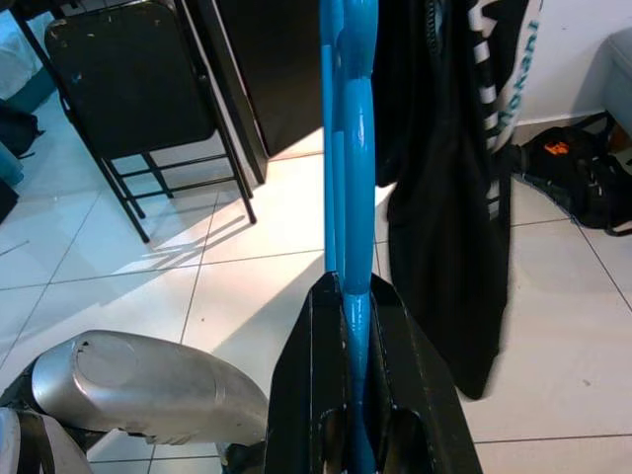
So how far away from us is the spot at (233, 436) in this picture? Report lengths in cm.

45.5

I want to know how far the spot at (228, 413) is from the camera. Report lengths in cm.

41.9

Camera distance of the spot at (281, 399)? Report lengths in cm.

7.1

